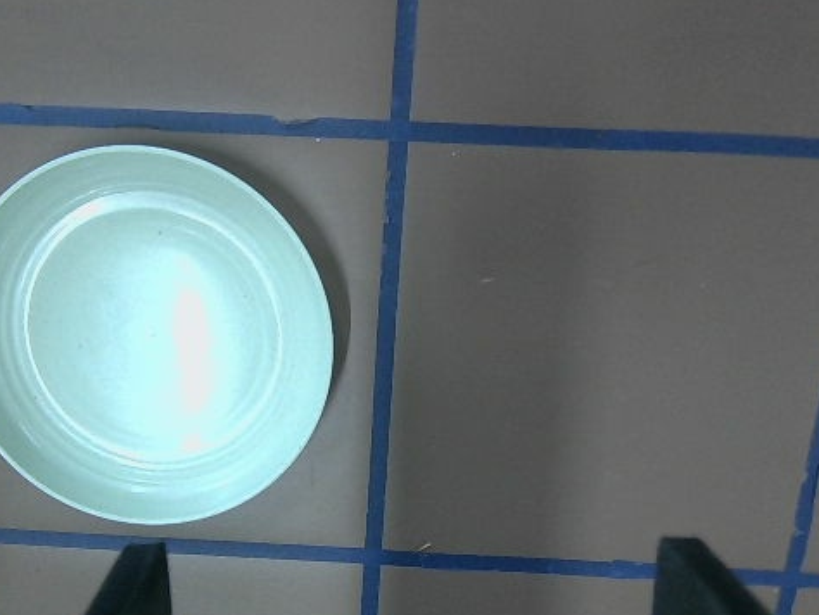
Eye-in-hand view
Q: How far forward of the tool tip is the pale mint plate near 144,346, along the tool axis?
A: 27.1 centimeters
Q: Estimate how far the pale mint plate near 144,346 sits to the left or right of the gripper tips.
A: 12.8 centimeters to the left
